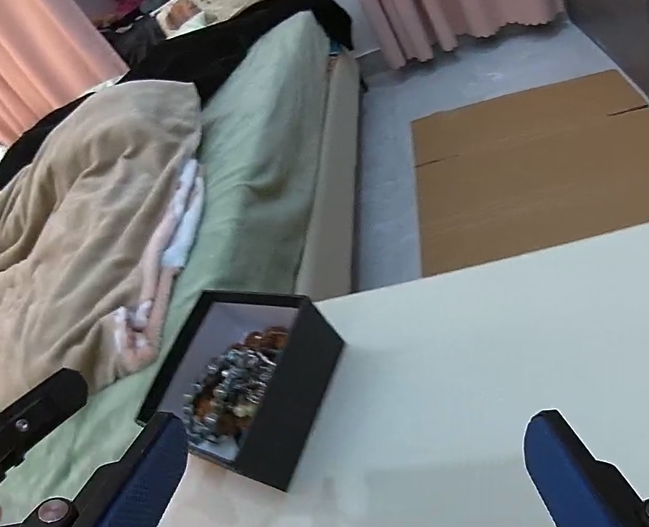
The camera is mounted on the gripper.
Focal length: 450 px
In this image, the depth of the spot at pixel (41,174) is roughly 0.661 m.
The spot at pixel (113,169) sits 0.633 m from the camera.
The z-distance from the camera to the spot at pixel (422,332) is 0.296 m.
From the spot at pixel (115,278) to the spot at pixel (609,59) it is 1.444 m.
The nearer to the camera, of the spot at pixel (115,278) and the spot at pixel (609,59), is the spot at pixel (115,278).
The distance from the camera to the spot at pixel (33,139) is 0.762 m.
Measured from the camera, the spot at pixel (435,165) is 1.136 m away.
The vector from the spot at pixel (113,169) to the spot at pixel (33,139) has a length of 0.325 m.
